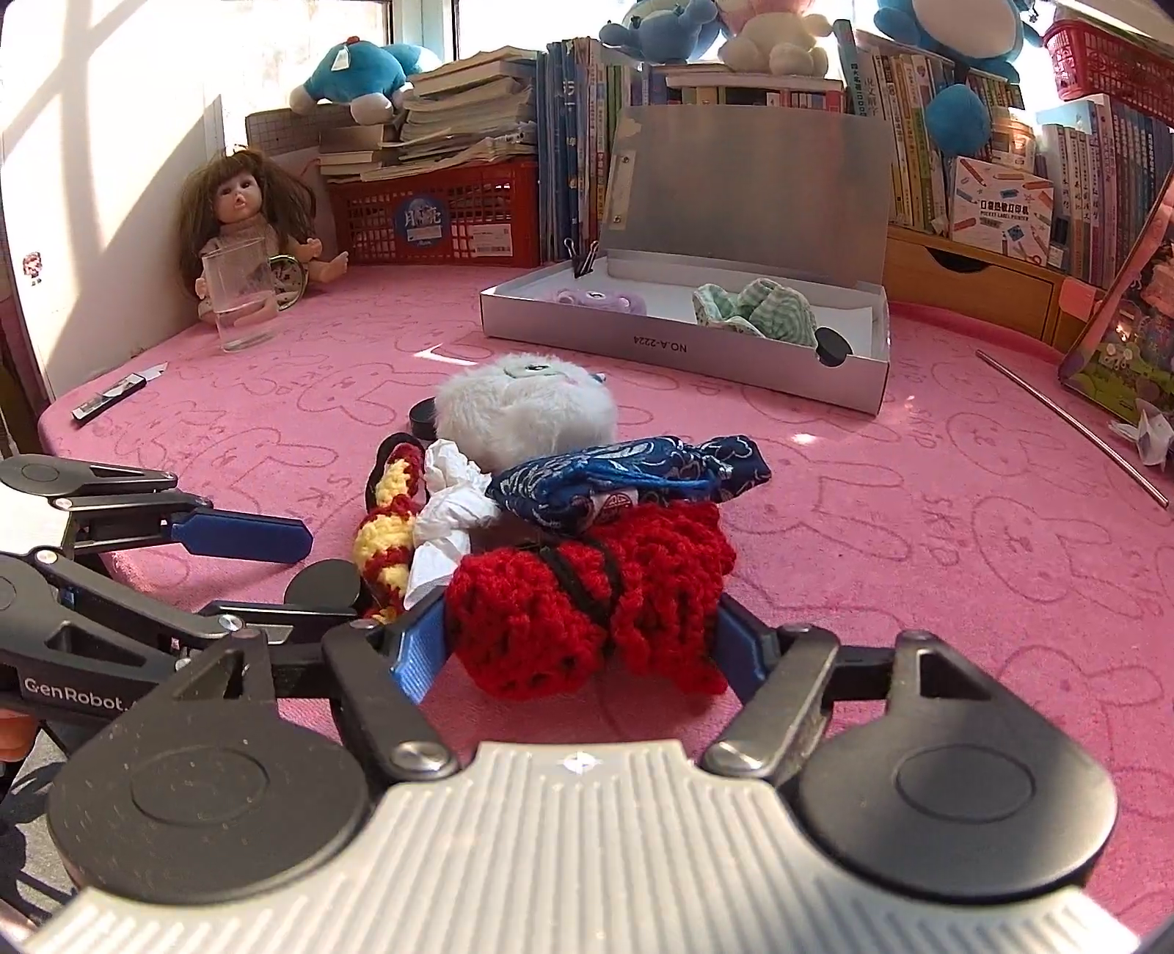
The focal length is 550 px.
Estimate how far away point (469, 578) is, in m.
0.125
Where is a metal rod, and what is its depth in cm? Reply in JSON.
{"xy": [996, 365], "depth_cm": 37.5}
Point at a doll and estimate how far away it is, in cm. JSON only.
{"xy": [242, 197], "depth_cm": 52.4}
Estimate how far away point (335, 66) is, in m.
0.551
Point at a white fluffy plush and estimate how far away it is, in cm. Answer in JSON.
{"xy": [515, 409], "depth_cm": 23.3}
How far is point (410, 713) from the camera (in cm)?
6.4
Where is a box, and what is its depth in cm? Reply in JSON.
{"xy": [727, 197], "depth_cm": 51.7}
